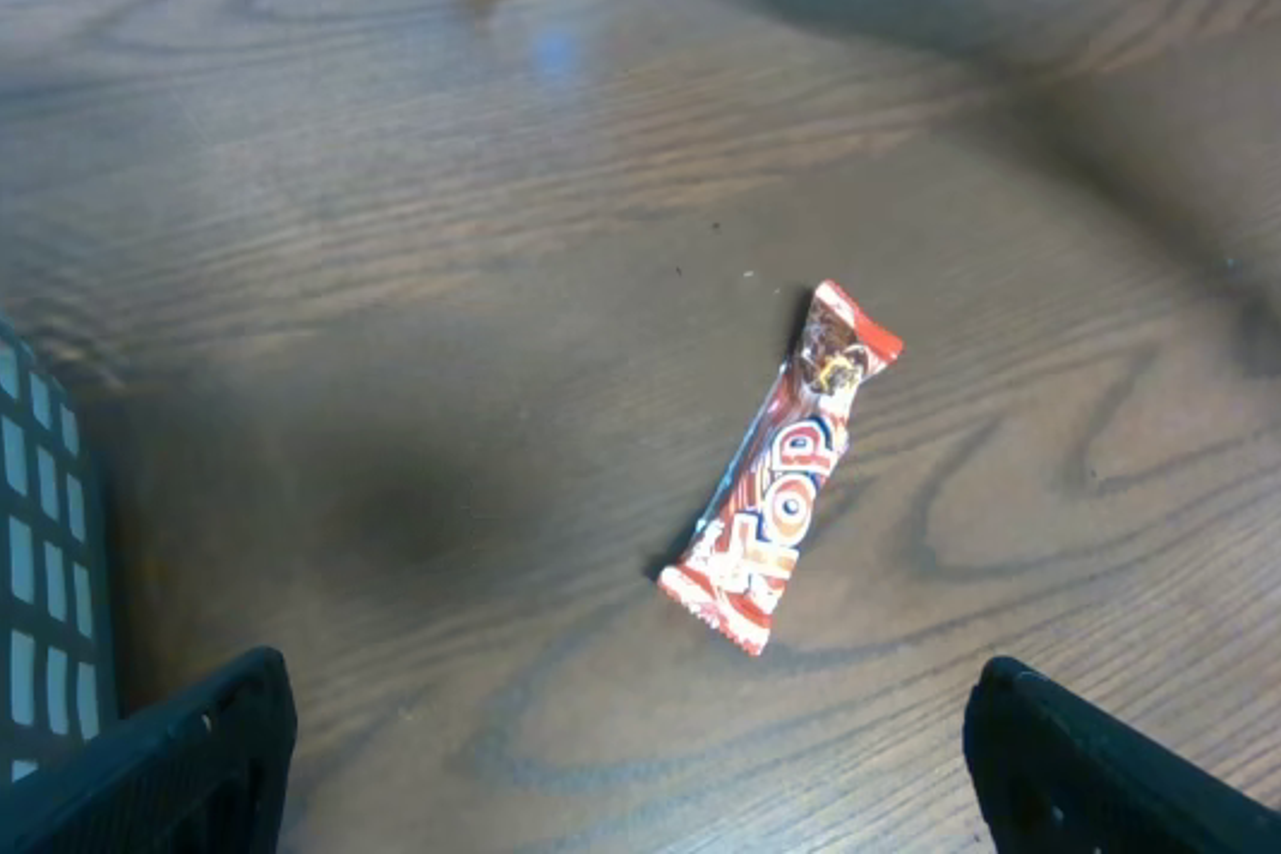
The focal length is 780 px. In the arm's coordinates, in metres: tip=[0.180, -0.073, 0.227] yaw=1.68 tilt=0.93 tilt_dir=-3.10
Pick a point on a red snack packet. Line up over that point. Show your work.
Red snack packet: pixel (728, 579)
Going straight down, the gripper lands at: (580, 781)
Gap right in the picture ≈ 0.061 m
Gap up in the picture ≈ 0.081 m
Picture right, in the arm's axes = (cos(yaw), sin(yaw)) = (cos(1.68), sin(1.68)) = (-0.109, 0.994)
Picture up, in the arm's axes = (-sin(yaw), cos(yaw)) = (-0.994, -0.109)
Move = gap right × picture right + gap up × picture up = 0.061 × (-0.109, 0.994) + 0.081 × (-0.994, -0.109) = (-0.087, 0.052) m
Target = tip + move = (0.180, -0.073) + (-0.087, 0.052) = (0.093, -0.021) m
Distance to move = √((-0.087)² + 0.052²) = 0.101 m
Lined up to begin with (within 0.02 m)? 0.101 ≥ 0.02, so no
